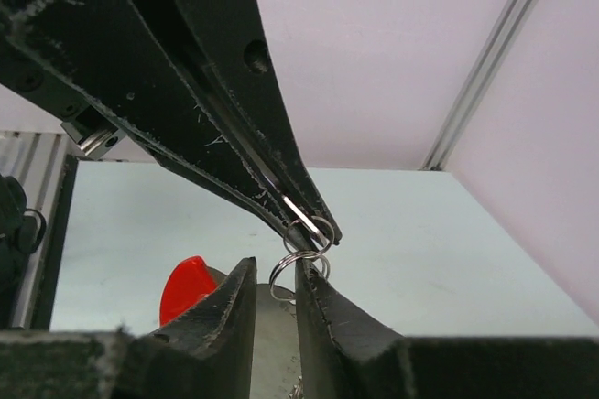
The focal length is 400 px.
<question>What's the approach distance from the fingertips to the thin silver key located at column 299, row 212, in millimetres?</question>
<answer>Around 6 millimetres forward.</answer>
